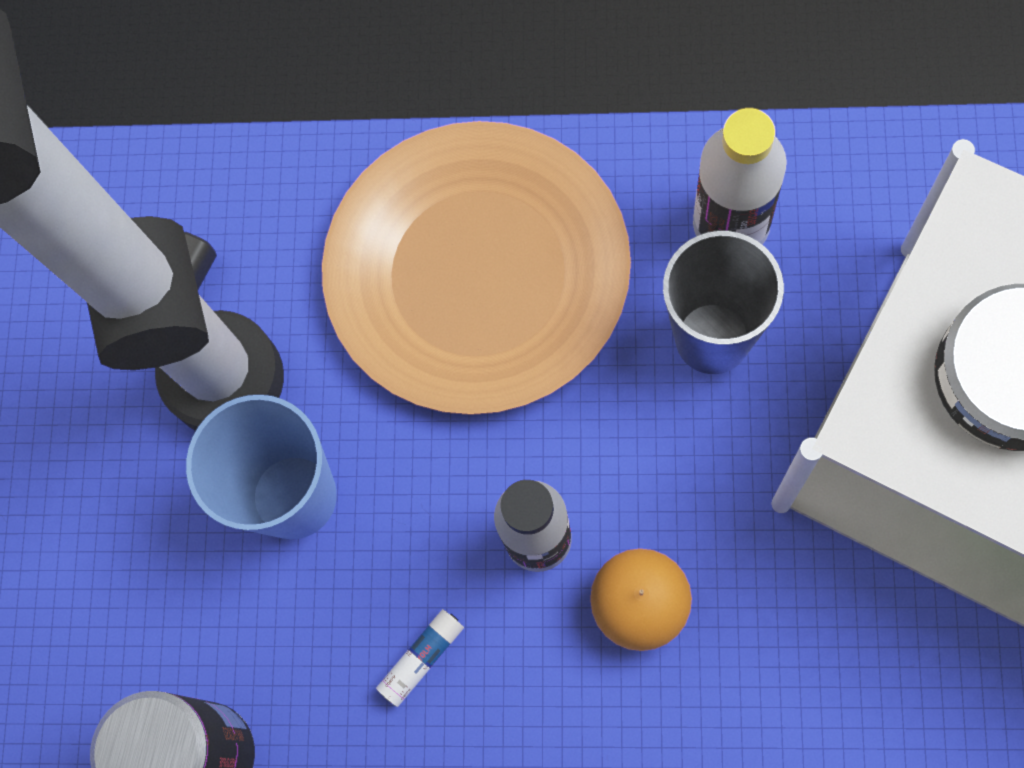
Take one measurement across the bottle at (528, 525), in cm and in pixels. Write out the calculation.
True size ≈ 4.1 cm
Edges: (498, 532), (567, 518)
Size in pixels = √((567 - 498)² + (532 - 518)²) = 70 px
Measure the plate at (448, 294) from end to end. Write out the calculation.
True size ≈ 20.6 cm
Edges: (368, 374), (583, 160)
Size in pixels = √((583 - 368)² + (374 - 160)²) = 303 px
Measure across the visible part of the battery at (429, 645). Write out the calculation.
True size ≈ 6.6 cm
Edges: (386, 698), (454, 616)
Size in pixels = √((454 - 386)² + (698 - 616)²) = 107 px
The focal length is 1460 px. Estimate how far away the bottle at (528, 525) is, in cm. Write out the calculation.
Depth = focal length × true size / size in pixels = 1460 × 4.1 / 70 = 85.5 cm
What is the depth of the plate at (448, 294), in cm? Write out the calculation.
Depth = focal length × true size / size in pixels = 1460 × 20.6 / 303 = 99.3 cm
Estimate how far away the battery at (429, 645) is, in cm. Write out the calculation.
Depth = focal length × true size / size in pixels = 1460 × 6.6 / 107 = 90.1 cm
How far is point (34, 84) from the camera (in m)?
1.826
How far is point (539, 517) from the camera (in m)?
0.835
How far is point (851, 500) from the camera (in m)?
0.937
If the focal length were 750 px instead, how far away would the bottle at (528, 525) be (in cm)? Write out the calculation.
Depth = focal length × true size / size in pixels = 750 × 4.1 / 70 = 43.9 cm
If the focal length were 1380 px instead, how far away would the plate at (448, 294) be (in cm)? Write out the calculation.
Depth = focal length × true size / size in pixels = 1380 × 20.6 / 303 = 93.8 cm
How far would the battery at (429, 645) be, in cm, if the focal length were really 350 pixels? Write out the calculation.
Depth = focal length × true size / size in pixels = 350 × 6.6 / 107 = 21.6 cm
